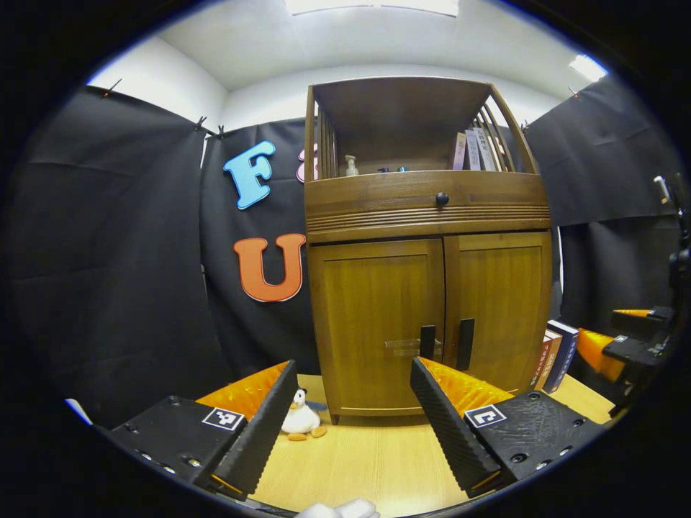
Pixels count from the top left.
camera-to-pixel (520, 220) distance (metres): 0.36
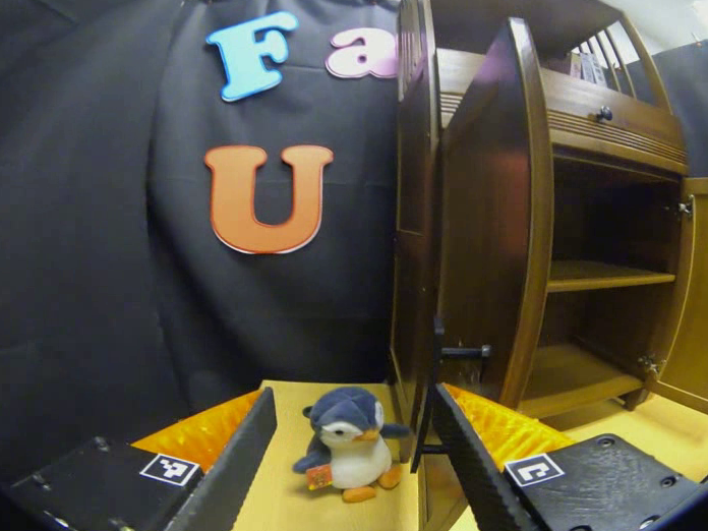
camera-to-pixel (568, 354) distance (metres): 0.66
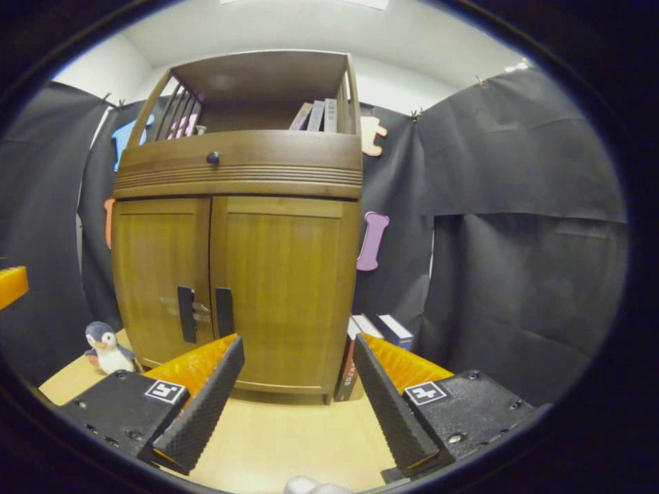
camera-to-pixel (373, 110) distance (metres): 1.15
